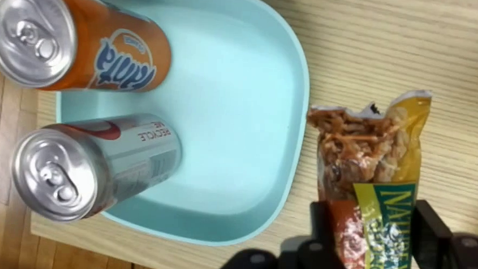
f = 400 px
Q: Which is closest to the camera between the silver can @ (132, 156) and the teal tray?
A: silver can
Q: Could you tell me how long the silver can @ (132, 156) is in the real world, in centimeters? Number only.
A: 10.9
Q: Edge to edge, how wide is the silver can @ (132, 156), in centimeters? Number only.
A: 5.4
